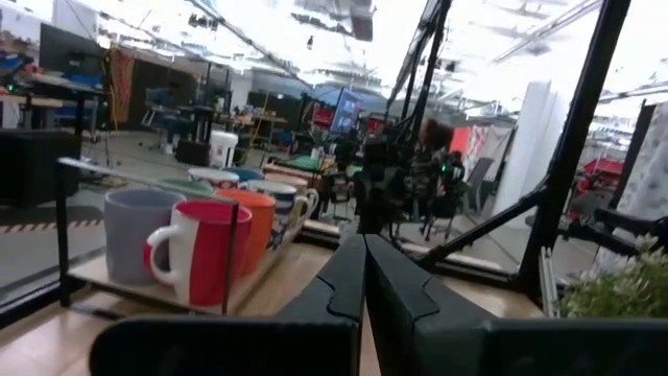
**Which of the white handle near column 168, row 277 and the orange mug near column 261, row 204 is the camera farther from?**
Comparing the white handle near column 168, row 277 with the orange mug near column 261, row 204, the object at greater depth is the orange mug.

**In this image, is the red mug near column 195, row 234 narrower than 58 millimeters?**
No

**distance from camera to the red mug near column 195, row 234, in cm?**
The red mug near column 195, row 234 lies at roughly 35.3 centimeters from the camera.

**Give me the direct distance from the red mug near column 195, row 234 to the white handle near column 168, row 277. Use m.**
A straight line from the red mug near column 195, row 234 to the white handle near column 168, row 277 would be 0.061 meters long.

